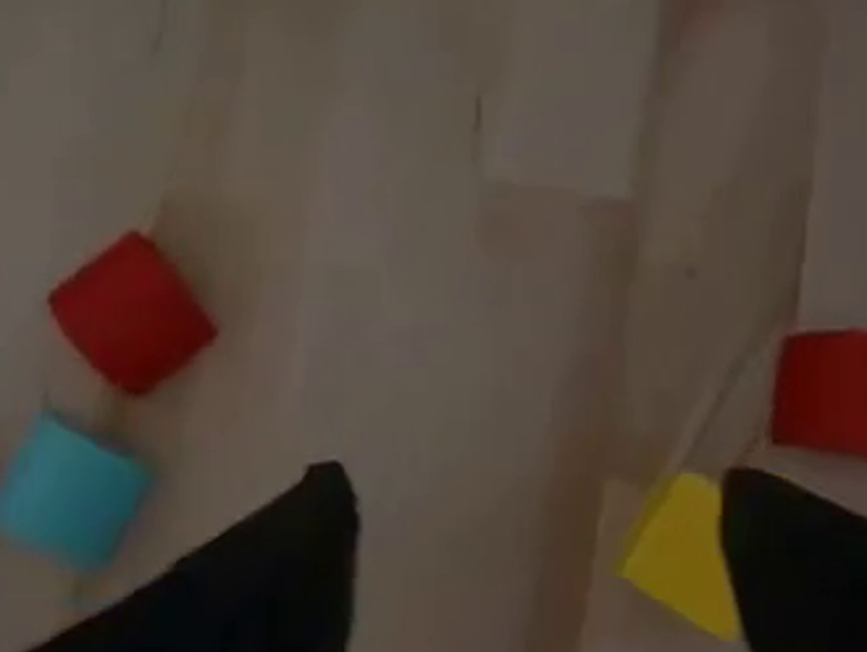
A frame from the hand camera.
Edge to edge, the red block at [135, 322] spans 3.1 centimeters.
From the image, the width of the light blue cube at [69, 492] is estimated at 3.3 centimeters.
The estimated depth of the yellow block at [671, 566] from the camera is 19.8 centimeters.
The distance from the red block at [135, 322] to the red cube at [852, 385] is 18.7 centimeters.
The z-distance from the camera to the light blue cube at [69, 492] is 21.9 centimeters.
